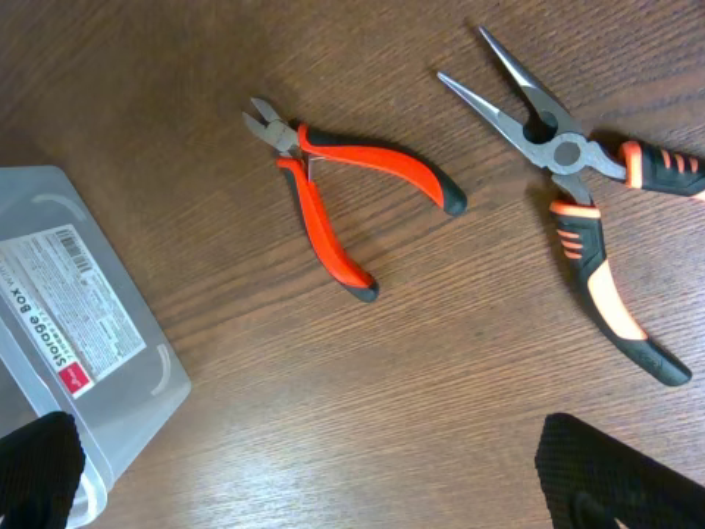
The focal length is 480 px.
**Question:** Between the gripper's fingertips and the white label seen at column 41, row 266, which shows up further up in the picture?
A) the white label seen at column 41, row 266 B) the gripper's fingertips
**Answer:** A

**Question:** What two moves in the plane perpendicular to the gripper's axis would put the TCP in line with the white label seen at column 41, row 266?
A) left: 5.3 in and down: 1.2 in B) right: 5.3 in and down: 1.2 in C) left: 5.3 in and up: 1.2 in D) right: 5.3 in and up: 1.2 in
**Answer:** A

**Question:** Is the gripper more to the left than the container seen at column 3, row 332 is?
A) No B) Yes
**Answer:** A

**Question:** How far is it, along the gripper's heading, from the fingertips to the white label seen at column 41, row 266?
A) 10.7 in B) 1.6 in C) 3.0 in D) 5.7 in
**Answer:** D

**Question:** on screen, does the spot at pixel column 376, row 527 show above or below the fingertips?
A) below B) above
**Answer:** A

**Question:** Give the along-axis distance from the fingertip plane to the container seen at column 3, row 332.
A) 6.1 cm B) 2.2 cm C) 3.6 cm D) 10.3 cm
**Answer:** D

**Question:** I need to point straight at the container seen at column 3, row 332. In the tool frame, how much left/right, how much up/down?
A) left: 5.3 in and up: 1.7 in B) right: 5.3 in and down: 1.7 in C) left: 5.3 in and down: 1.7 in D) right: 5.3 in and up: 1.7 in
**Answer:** C

